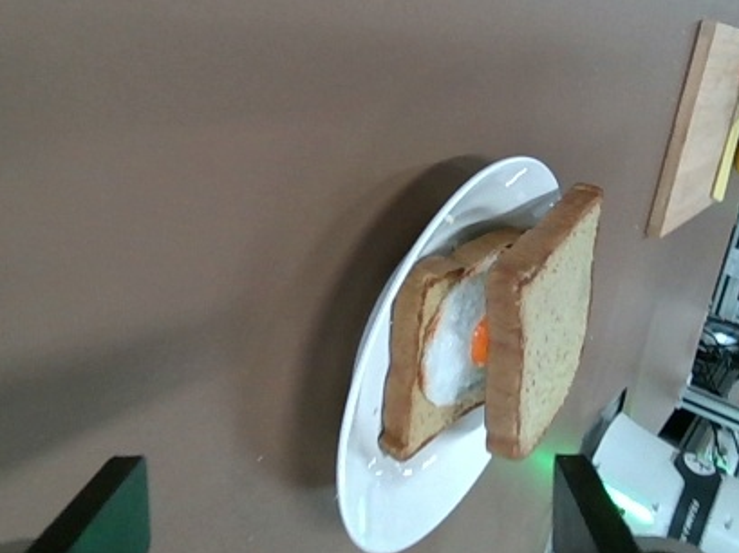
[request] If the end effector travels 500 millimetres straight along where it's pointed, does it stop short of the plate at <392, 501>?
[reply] No.
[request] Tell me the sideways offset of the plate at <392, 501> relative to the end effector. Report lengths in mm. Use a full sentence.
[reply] Seen from the wrist camera, the plate at <392, 501> is offset from the fingertips by 8 millimetres right.
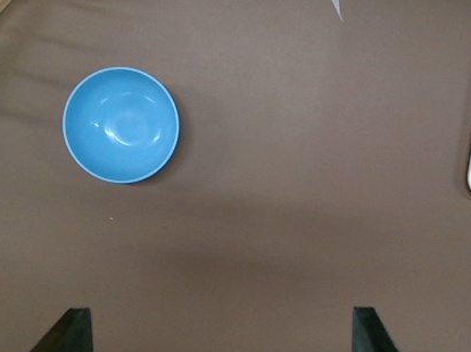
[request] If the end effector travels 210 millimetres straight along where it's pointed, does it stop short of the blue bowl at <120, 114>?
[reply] Yes.
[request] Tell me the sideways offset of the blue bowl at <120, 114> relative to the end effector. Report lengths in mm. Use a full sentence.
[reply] Seen from the wrist camera, the blue bowl at <120, 114> is offset from the fingertips by 153 millimetres left.
